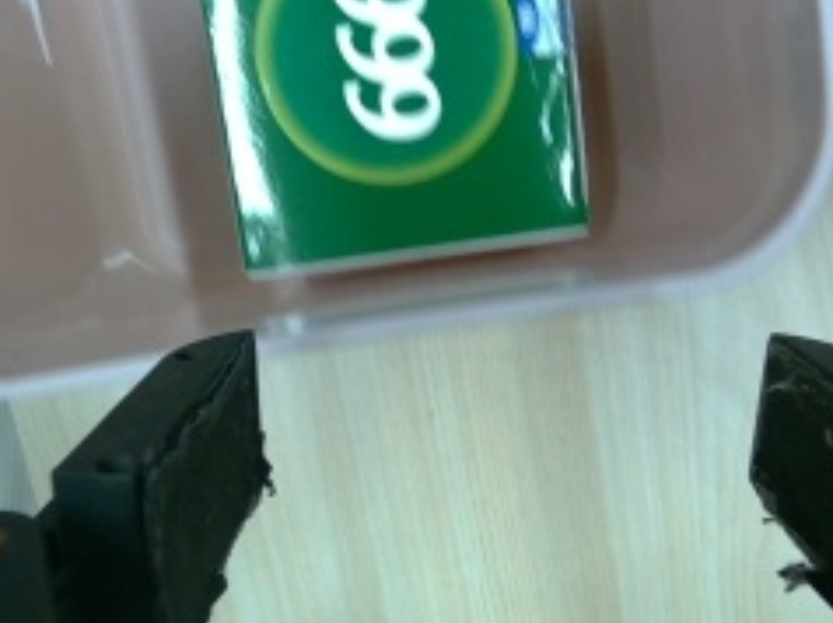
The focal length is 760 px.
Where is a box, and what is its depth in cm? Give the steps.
Location: (386, 15)
Opposite edges: (217, 98), (567, 52)
Span in pixels = √((567 − 217)² + (98 − 52)²) = 353 px
True span ≈ 7.3 cm
Depth = focal length × true span / span in pixels = 760 × 7.3 / 353 = 15.7 cm
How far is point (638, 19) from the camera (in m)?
0.229
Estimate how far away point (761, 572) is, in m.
0.264
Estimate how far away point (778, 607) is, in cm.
26.7
